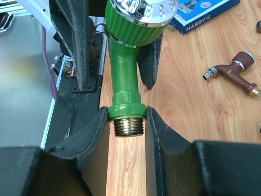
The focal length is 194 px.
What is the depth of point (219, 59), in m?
0.462
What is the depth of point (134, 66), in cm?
13.5
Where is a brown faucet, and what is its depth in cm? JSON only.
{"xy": [232, 71], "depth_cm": 41.4}
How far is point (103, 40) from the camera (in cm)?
57.6
